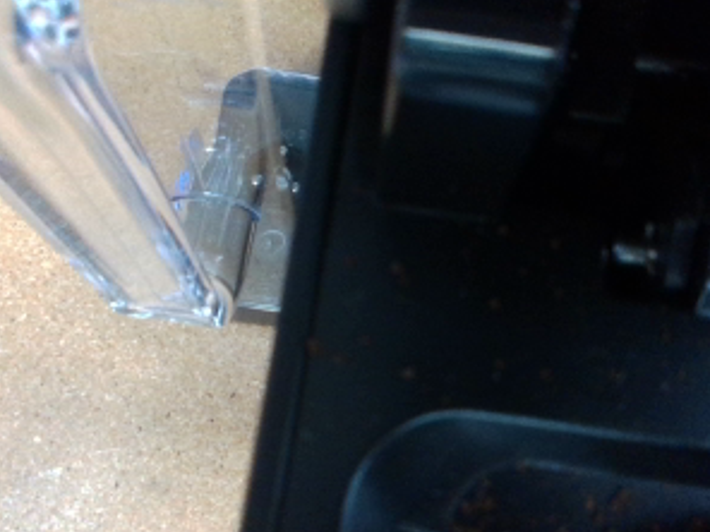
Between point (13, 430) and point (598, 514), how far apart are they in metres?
0.311

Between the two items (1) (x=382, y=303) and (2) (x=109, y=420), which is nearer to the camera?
(1) (x=382, y=303)

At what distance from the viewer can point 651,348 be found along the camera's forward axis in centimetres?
6.2

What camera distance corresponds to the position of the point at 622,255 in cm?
6.7

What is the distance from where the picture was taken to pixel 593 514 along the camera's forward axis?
0.066m

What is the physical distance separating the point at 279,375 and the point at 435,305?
1.4cm

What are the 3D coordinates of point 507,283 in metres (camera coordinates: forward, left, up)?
(0.064, -0.013, -0.002)

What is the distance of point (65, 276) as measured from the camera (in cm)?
34.8

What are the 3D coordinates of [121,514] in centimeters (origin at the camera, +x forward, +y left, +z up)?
(31.2, 9.7, -10.3)

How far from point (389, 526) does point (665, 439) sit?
2.4 centimetres

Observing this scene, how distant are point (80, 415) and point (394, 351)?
0.296 meters

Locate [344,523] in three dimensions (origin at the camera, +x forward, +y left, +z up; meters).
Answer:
(0.058, 0.001, -0.020)

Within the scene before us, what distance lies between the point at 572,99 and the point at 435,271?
0.072 ft

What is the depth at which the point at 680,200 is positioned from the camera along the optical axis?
6.6cm

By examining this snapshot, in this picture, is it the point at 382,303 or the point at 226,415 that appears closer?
the point at 382,303

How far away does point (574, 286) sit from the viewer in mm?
64

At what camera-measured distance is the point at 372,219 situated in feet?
0.215

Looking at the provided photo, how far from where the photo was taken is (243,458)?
32.0 cm

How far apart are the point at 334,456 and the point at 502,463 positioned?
1.6cm

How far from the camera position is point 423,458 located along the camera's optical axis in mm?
62
